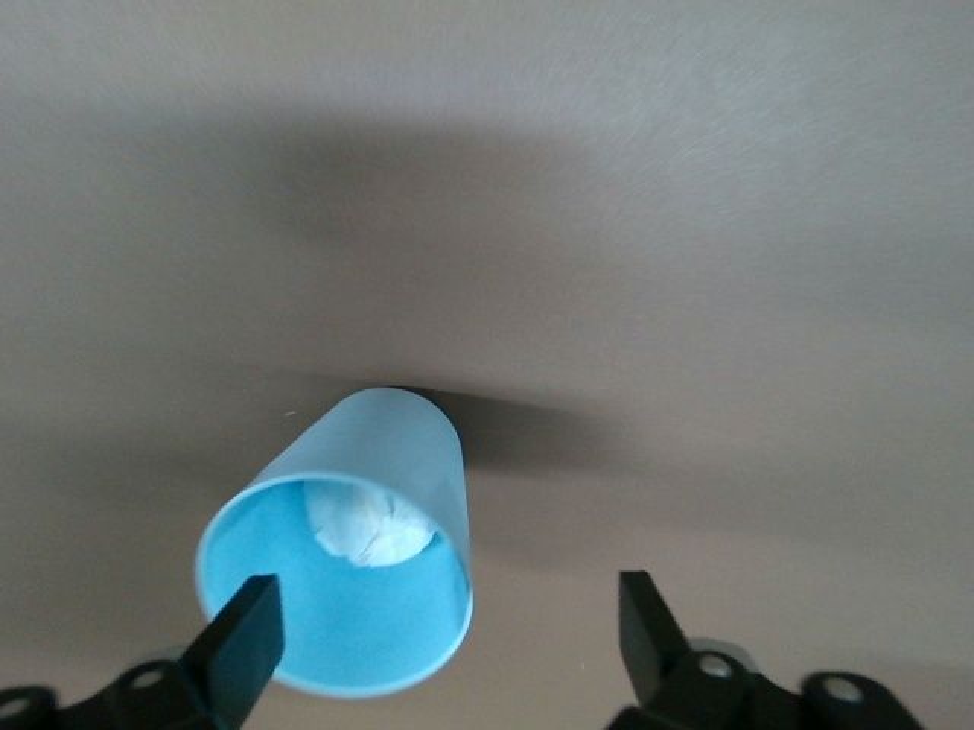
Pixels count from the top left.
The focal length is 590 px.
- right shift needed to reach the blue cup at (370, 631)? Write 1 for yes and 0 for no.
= 0
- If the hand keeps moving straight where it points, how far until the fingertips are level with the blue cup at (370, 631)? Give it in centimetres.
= 2.1
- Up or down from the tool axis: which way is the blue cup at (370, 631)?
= down
